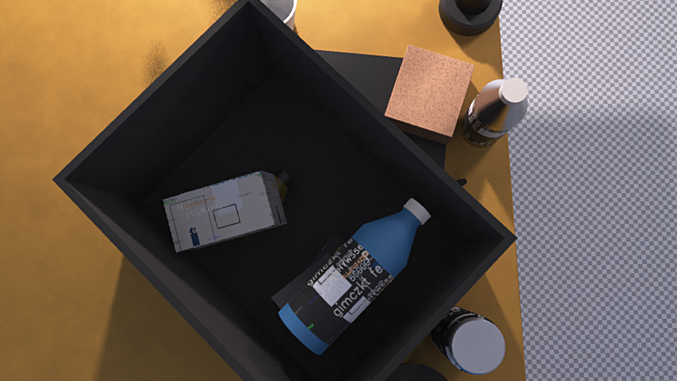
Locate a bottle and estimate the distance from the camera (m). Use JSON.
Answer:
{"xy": [494, 111], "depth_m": 0.663}

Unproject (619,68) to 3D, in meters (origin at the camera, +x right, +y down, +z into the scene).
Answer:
(0.795, -0.344, 1.524)

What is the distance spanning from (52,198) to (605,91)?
4.617ft

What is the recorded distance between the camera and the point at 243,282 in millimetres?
775

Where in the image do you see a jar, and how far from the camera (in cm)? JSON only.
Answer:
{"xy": [469, 341], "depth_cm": 61.5}

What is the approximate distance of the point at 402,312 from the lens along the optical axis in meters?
0.741

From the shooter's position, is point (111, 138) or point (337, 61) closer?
point (111, 138)

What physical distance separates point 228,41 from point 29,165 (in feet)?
1.334

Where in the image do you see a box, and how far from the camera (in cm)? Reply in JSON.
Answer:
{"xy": [224, 211], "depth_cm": 66.8}

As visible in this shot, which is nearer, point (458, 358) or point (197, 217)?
point (458, 358)

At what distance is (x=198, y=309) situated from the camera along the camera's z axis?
58.6 cm

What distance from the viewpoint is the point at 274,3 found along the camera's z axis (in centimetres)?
82.2

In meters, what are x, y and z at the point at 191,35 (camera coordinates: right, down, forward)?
(-0.228, -0.240, 0.835)

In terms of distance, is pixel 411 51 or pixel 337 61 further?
pixel 337 61

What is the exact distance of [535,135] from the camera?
150.5 cm

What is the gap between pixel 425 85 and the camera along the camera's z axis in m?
0.761

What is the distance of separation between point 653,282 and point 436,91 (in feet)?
3.450

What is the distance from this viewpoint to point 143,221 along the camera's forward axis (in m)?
0.709

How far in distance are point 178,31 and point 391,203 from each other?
42.3 cm

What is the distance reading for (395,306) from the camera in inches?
30.08
